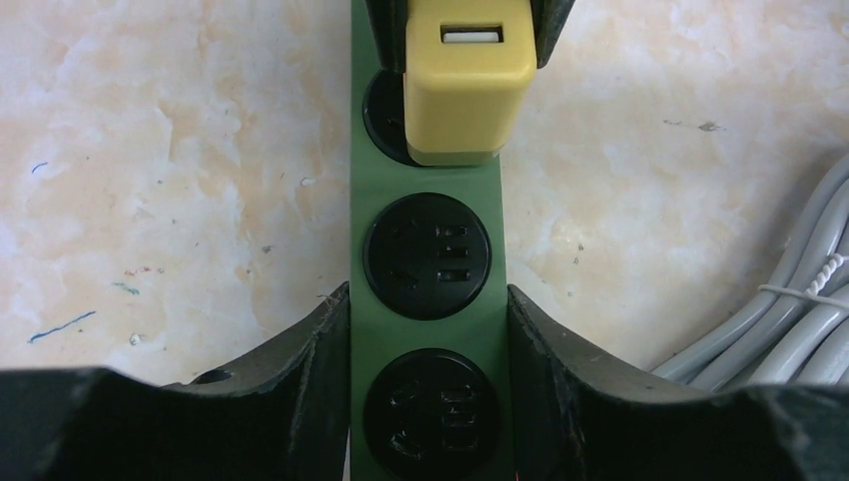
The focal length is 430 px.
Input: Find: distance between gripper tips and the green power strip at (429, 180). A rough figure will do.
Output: Approx. 4 centimetres
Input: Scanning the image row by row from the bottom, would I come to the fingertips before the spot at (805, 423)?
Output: No
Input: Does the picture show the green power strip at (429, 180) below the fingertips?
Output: No
